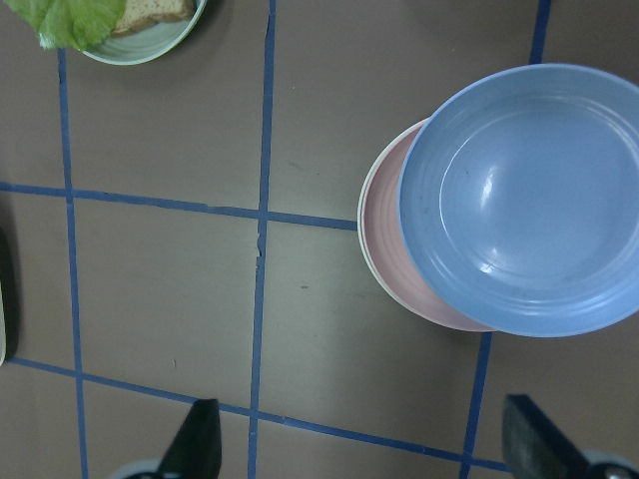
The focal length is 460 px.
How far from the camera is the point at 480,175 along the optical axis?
0.399 meters

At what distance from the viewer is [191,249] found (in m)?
0.520

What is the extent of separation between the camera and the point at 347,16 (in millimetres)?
429

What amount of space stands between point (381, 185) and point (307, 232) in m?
0.097

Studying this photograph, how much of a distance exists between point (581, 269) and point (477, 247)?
8.5 centimetres

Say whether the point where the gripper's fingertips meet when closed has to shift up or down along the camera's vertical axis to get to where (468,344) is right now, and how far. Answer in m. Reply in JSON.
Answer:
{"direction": "down", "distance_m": 0.047}

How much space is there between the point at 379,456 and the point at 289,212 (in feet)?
0.954

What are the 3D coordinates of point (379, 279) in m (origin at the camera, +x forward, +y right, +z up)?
(0.444, 0.055, -0.037)

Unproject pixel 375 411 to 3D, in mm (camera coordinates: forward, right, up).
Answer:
(507, 59, -187)

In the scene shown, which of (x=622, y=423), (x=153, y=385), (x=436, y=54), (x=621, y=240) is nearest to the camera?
(x=621, y=240)

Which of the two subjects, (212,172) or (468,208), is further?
(212,172)

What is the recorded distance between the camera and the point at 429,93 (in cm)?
42.6

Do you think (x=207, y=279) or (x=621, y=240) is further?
(x=207, y=279)

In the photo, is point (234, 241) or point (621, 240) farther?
point (234, 241)

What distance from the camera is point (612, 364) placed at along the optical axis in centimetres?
43.7

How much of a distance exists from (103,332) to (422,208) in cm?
42.4

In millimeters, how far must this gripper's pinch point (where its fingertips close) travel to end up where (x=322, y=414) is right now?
390

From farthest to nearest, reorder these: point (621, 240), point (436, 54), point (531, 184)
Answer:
point (436, 54) > point (531, 184) > point (621, 240)

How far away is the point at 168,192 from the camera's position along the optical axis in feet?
1.679

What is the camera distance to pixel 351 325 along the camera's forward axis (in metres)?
0.494

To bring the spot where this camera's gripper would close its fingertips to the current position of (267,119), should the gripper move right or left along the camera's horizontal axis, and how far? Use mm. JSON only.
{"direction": "left", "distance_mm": 68}

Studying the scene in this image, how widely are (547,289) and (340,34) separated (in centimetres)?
29.3

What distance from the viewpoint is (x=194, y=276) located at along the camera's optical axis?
526mm

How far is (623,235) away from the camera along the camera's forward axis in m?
0.353

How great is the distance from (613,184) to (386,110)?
20.0 centimetres

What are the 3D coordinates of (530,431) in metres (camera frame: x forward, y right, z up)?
(0.126, 0.057, -0.052)

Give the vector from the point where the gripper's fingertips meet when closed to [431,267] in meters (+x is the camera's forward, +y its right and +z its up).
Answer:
(0.238, 0.082, 0.035)
